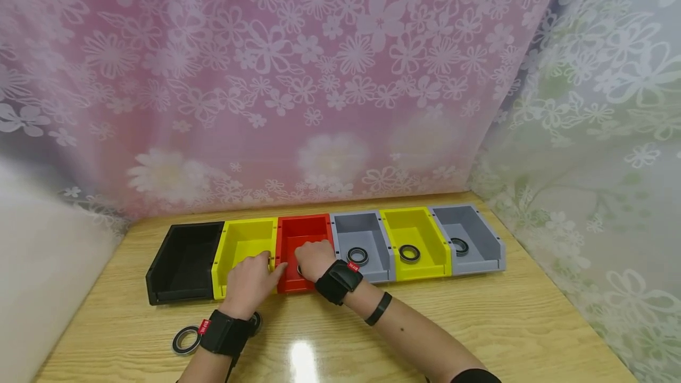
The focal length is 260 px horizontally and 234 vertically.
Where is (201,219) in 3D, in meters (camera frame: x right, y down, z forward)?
(-0.375, 0.085, 0.712)

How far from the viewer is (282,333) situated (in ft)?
1.592

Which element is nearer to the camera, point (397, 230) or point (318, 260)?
point (318, 260)

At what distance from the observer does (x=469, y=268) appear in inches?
21.83

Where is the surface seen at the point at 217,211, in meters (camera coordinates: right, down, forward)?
(-0.337, 0.061, 0.731)

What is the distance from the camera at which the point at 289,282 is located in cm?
52.6

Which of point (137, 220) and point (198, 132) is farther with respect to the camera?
point (137, 220)

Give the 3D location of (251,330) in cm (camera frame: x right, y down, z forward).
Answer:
(-13.0, 23.6, 39.4)

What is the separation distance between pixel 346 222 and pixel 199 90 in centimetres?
43.1

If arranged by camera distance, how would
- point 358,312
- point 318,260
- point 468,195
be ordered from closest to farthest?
point 358,312, point 318,260, point 468,195

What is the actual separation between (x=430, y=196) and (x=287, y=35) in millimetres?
618

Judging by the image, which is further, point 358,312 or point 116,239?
point 116,239

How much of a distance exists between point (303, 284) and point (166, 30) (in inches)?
21.54

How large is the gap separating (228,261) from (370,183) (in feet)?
1.323

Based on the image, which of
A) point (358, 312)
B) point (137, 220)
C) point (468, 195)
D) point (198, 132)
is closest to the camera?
point (358, 312)

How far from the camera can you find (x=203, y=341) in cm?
37.2

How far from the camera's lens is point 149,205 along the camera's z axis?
2.197 ft

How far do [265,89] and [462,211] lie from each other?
0.573 meters

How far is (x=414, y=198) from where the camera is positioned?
0.808 metres

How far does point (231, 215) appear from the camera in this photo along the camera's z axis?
714mm

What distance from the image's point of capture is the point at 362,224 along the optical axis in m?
0.638

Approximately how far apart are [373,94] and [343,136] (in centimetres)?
11.7

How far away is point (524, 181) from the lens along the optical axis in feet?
2.023
